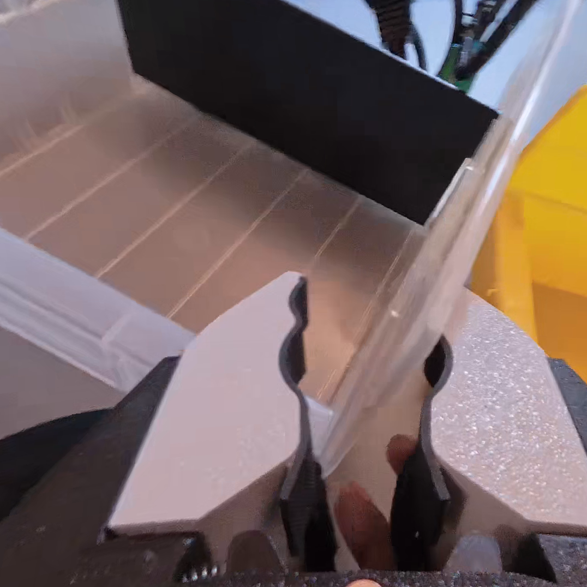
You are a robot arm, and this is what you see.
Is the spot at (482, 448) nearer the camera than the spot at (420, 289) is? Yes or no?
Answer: yes
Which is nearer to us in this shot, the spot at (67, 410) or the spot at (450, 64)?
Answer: the spot at (67, 410)
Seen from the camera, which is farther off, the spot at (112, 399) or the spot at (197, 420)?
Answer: the spot at (112, 399)
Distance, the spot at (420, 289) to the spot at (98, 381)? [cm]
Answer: 12.6cm
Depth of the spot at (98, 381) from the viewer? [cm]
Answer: 17.7cm
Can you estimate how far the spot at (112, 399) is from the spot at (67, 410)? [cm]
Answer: 1.4cm
